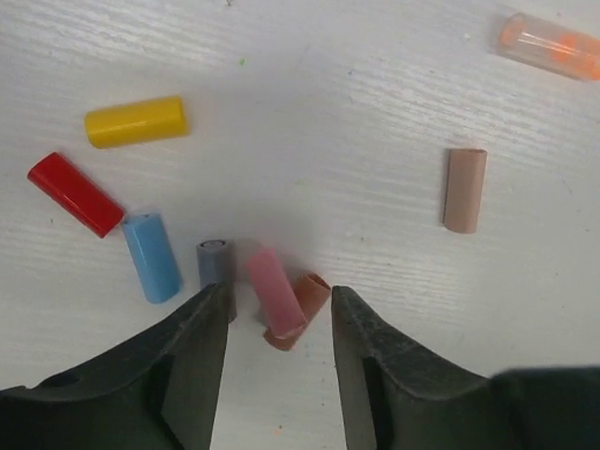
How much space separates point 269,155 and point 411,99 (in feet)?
0.177

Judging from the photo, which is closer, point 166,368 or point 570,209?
point 166,368

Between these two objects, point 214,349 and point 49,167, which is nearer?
point 214,349

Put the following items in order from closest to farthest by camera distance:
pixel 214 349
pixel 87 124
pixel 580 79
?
pixel 214 349 → pixel 87 124 → pixel 580 79

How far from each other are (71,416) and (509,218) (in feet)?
0.566

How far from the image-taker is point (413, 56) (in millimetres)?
159

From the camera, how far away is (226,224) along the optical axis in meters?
0.167

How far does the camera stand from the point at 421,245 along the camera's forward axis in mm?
179

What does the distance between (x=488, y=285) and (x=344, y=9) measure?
12.0 cm

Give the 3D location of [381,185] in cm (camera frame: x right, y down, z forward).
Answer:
(3.0, -1.4, 17.0)

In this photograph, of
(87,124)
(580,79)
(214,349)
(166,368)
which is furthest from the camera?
(580,79)

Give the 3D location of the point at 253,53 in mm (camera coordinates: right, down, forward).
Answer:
(-15, -57, 152)

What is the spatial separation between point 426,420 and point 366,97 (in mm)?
132

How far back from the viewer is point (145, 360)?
8.3 centimetres

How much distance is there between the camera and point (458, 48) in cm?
16.0

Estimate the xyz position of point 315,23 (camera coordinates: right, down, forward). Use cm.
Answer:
(0.5, -6.6, 15.2)

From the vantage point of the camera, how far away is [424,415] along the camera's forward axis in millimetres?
43

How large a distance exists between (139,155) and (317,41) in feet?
0.234

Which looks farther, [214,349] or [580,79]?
[580,79]

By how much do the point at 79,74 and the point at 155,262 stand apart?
0.066 m

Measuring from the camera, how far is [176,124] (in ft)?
0.485

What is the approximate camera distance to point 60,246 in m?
0.161

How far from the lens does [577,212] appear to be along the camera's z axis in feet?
0.602
